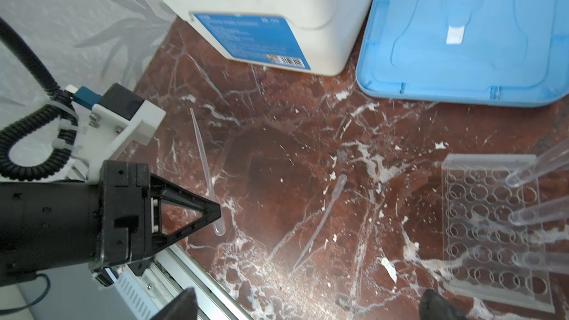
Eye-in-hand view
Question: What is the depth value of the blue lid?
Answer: 292 mm

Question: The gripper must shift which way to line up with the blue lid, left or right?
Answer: right

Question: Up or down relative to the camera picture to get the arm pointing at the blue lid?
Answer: up

